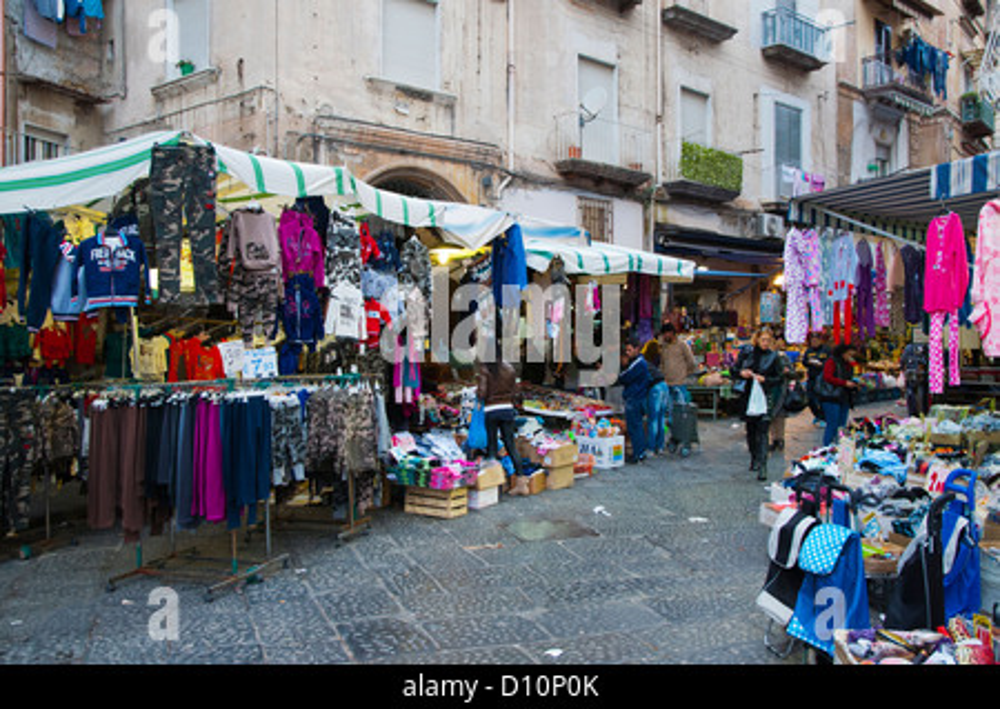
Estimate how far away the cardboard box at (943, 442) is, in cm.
666.8
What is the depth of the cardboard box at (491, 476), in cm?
745.7
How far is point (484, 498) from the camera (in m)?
7.359
